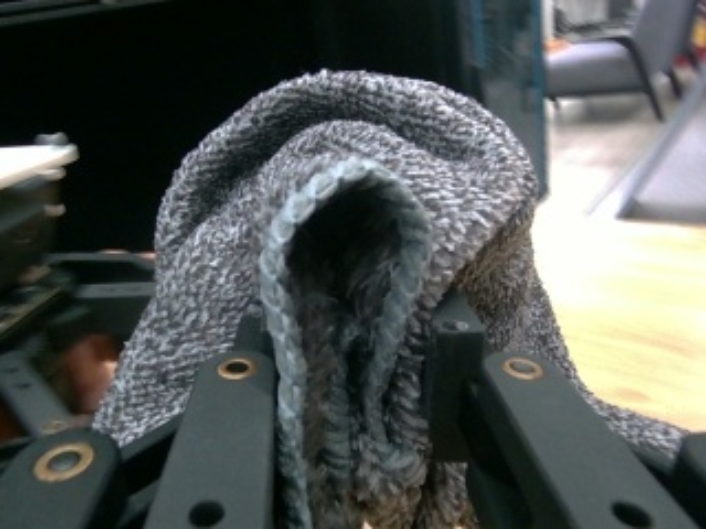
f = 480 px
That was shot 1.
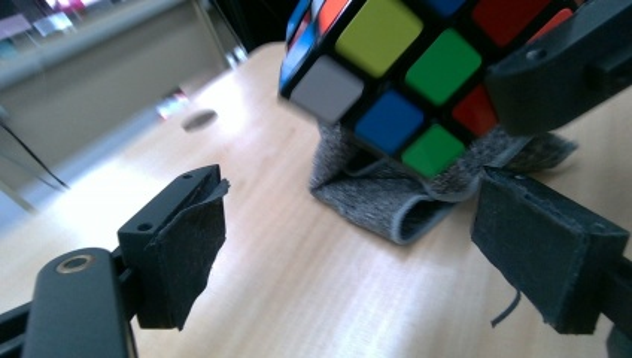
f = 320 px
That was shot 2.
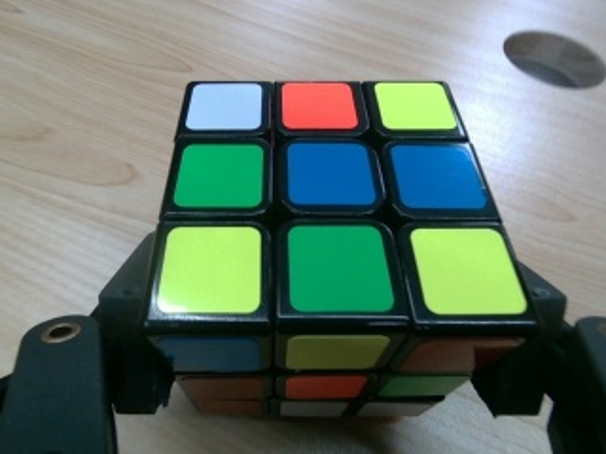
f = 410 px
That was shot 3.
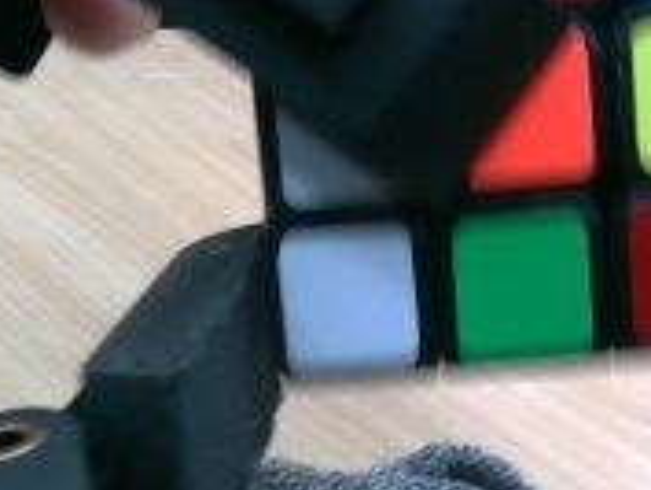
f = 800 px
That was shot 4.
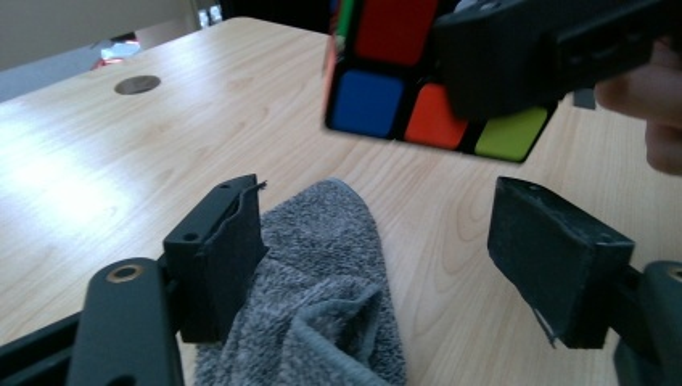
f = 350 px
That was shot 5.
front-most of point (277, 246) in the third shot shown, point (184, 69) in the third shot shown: Point (277, 246) in the third shot shown
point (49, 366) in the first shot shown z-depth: 175 mm
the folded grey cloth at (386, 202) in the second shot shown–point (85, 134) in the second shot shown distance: 1546 mm
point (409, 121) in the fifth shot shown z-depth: 82 mm
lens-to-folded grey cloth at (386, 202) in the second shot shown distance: 212 mm
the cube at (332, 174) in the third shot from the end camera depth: 76 mm
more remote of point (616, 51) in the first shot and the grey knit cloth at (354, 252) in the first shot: Point (616, 51) in the first shot
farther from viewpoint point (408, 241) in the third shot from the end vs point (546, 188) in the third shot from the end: Point (546, 188) in the third shot from the end
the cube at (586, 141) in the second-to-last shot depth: 81 mm
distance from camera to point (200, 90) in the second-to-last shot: 497 mm
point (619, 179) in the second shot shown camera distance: 194 mm
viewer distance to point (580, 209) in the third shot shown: 156 mm
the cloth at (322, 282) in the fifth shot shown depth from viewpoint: 157 mm
